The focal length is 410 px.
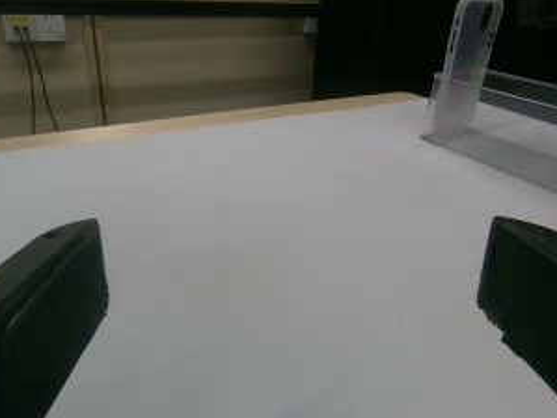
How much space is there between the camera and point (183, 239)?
27.0cm

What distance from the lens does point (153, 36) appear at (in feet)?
4.730

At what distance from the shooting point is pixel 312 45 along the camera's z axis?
75.56 inches

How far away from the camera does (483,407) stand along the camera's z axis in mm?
186

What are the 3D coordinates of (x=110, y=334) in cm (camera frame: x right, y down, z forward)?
(-8.4, 6.3, 19.7)

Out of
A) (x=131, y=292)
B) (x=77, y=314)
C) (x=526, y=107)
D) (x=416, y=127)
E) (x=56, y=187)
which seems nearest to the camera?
(x=77, y=314)

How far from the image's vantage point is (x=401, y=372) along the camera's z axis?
197 millimetres

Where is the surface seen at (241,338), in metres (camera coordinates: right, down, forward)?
(-0.019, 0.066, 0.204)

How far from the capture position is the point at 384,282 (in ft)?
0.833

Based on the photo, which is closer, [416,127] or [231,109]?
[416,127]

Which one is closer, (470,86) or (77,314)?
(77,314)

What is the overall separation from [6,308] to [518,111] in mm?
441

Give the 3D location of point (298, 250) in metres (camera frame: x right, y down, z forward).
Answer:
(0.013, 0.028, 0.272)

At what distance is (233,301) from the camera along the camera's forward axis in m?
0.226

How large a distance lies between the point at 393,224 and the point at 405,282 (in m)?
0.068

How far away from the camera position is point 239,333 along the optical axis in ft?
0.679

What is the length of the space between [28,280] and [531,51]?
121.2 centimetres

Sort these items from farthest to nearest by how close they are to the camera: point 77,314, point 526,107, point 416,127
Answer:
point 416,127, point 526,107, point 77,314

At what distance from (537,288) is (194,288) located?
182 mm

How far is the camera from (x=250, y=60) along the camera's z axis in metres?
1.736

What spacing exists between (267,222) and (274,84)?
168.9 centimetres

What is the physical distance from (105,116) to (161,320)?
4.729 ft

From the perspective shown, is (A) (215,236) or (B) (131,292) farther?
(A) (215,236)
